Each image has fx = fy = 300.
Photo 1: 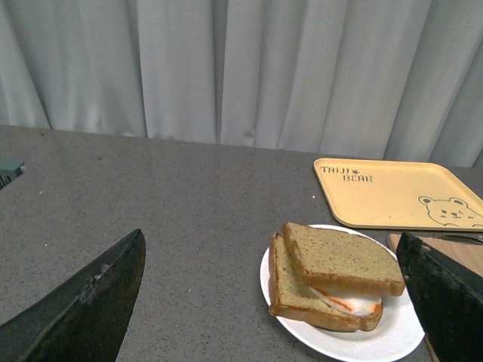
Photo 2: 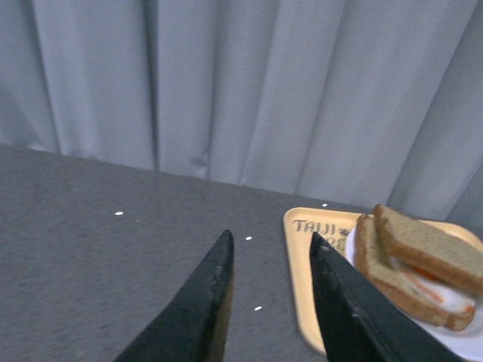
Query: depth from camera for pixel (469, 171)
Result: 46.8 centimetres.
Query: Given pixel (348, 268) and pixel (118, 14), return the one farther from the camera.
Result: Pixel (118, 14).
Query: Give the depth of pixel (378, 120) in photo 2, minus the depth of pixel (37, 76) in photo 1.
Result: -27.1 centimetres.
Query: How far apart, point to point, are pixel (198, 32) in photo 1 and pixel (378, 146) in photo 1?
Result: 48.4 centimetres.
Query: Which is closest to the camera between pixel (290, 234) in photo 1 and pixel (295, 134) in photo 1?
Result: Pixel (290, 234) in photo 1.
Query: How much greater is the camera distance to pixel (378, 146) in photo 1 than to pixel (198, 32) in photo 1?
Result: 10.4 centimetres.
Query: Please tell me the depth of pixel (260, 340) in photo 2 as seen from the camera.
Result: 30.4 centimetres.
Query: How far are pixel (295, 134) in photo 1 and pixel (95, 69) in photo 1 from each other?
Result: 47.4 centimetres.
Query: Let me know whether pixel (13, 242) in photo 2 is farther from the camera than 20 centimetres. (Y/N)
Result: Y.
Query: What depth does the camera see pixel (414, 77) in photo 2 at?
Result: 40.1 centimetres.
